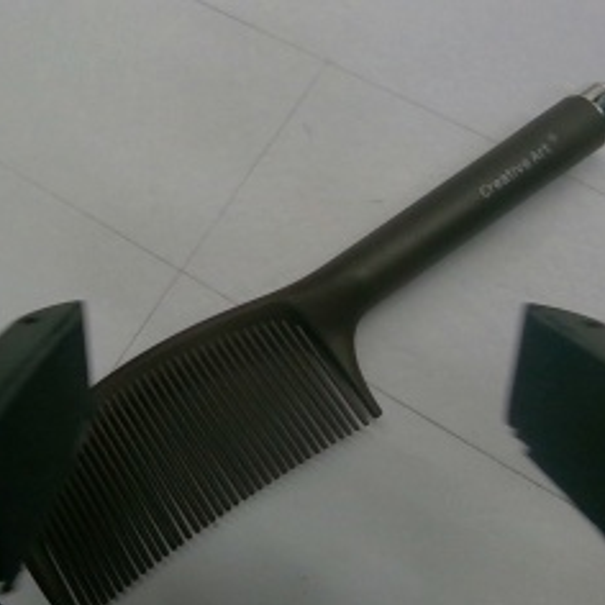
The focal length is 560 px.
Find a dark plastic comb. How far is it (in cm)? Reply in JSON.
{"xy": [247, 390], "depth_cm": 16.3}
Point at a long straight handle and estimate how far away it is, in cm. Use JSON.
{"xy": [562, 134], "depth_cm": 16.4}
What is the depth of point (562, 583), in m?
0.150
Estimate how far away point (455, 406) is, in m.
0.164
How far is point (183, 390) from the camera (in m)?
0.161
